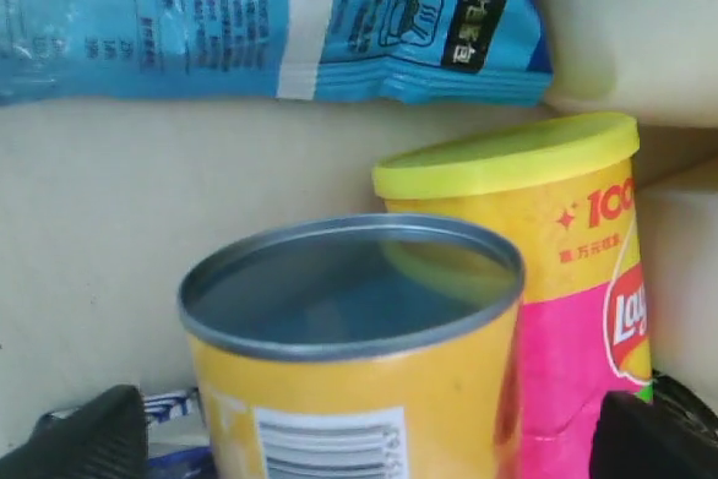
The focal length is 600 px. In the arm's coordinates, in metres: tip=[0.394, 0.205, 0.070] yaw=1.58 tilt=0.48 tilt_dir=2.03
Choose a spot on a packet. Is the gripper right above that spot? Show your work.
Packet: pixel (306, 49)
Going straight down, the gripper lands at: (379, 429)
Error right in the picture ≈ 0.001 m
Error up in the picture ≈ 0.080 m
Picture right, in the arm's axes = (cos(yaw), sin(yaw)) = (cos(1.58), sin(1.58)) = (-0.009, 1.000)
Picture up, in the arm's axes = (-sin(yaw), cos(yaw)) = (-1.000, -0.009)
Move = error right * picture right + error up * picture up = 0.001 * (-0.009, 1.000) + 0.080 * (-1.000, -0.009) = (-0.080, 0.000) m
Goal = tip + move = (0.394, 0.205) + (-0.080, 0.000) = (0.314, 0.205) m
Length of the move = sqrt((-0.080)^2 + 0.000^2) = 0.080 m
Lined up (within 0.02 m)? 0.080 >= 0.02, so no
